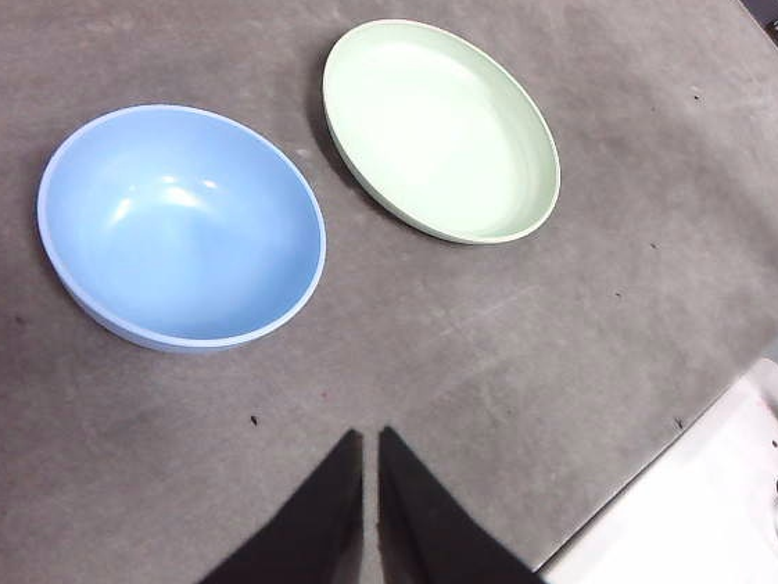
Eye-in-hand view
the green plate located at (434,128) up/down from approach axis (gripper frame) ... 22 mm up
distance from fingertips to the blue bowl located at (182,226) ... 263 mm
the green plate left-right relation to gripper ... right
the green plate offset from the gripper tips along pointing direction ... 400 mm
